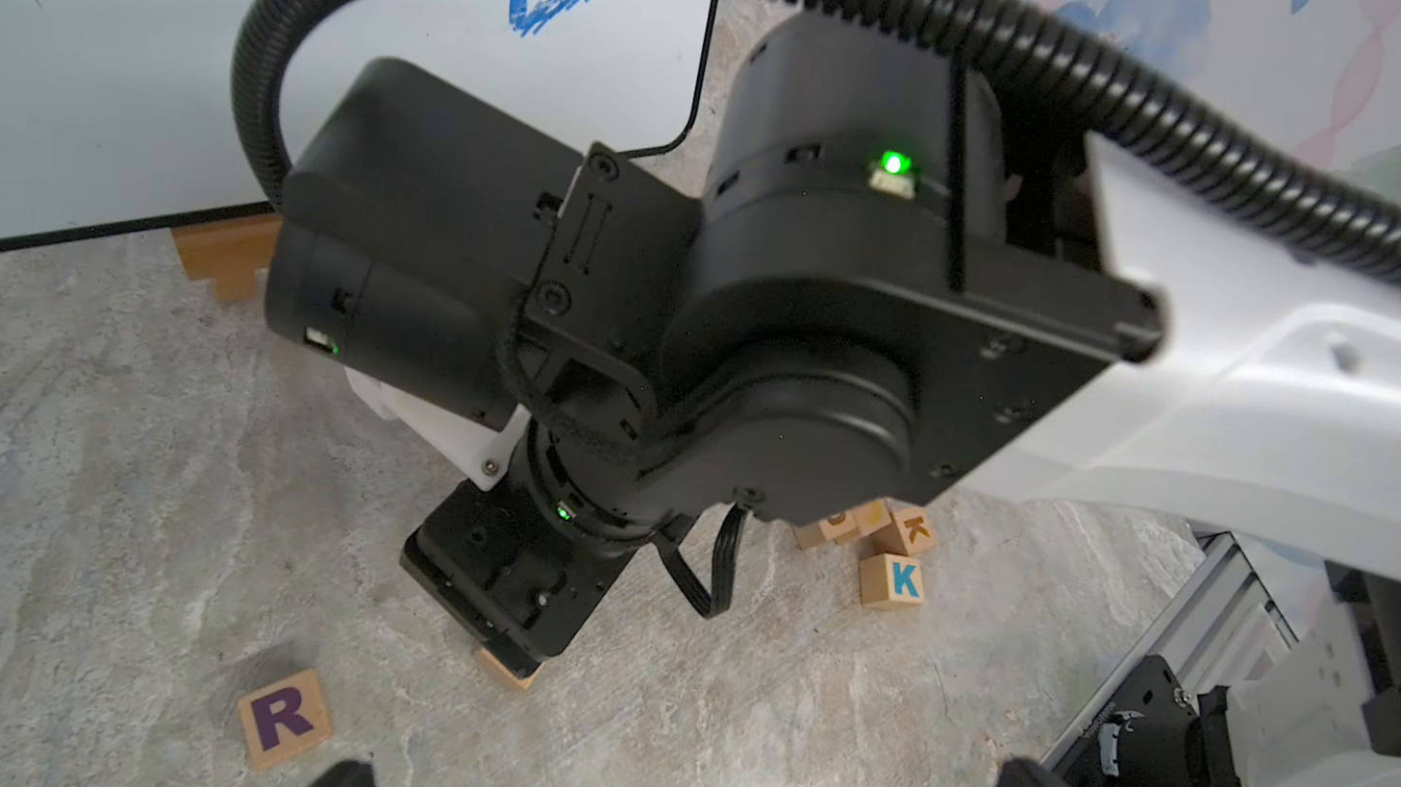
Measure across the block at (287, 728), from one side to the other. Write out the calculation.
True size ≈ 3.0 cm
Opposite edges: (269, 684), (298, 754)
Size in the image = √((298 - 269)² + (754 - 684)²) = 76 px
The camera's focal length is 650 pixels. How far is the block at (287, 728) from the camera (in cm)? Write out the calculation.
Distance from the camera = focal length × true size / size in the image = 650 × 3.0 / 76 = 25.7 cm
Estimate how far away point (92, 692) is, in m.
0.272
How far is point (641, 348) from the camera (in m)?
0.137
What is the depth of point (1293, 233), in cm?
10.6
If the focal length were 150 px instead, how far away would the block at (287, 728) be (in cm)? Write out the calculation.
Distance from the camera = focal length × true size / size in the image = 150 × 3.0 / 76 = 5.9 cm
